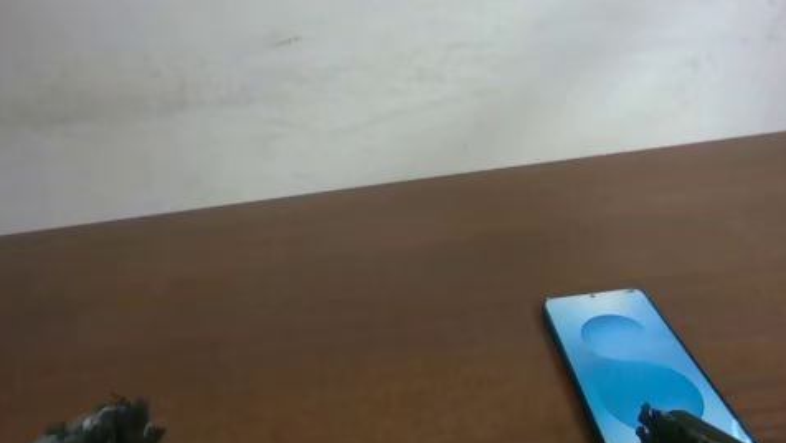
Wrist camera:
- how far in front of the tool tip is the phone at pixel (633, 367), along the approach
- Approximately 0.193 metres.
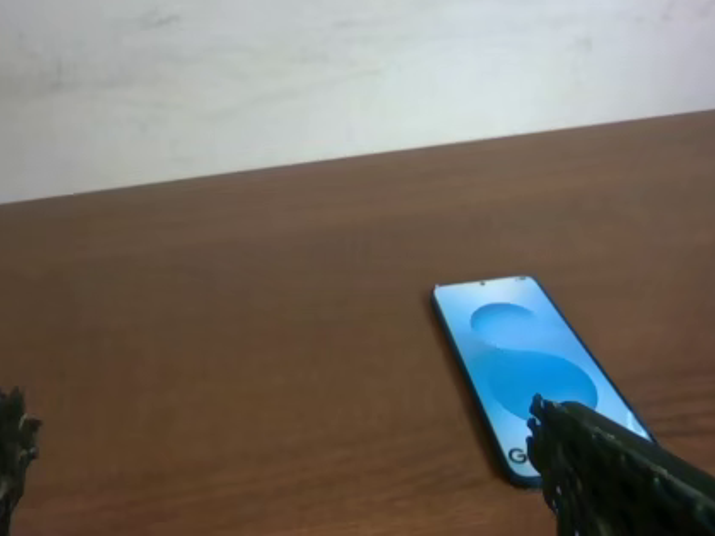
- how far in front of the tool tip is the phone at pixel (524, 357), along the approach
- Approximately 0.194 metres.
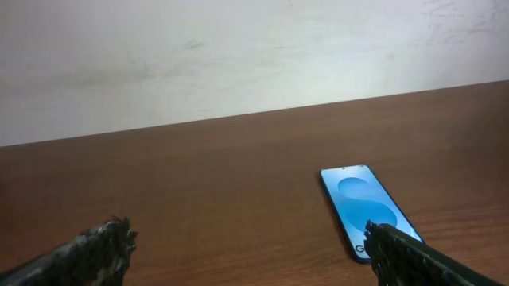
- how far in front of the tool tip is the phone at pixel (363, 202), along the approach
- Approximately 0.193 metres.
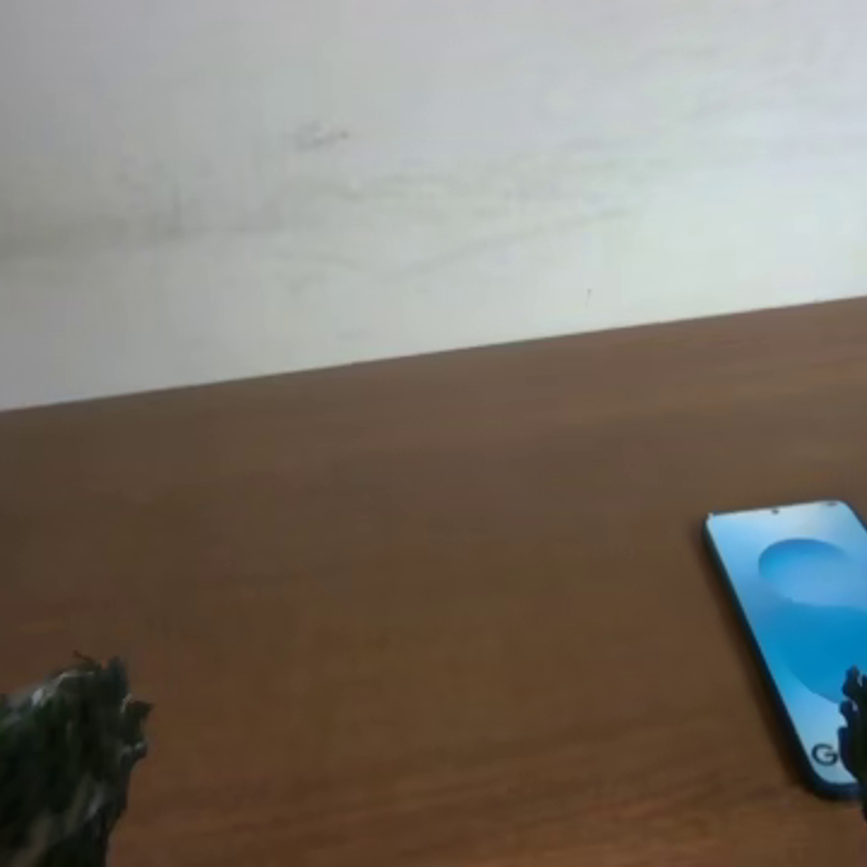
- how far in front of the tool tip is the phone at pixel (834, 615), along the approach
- Approximately 0.193 metres.
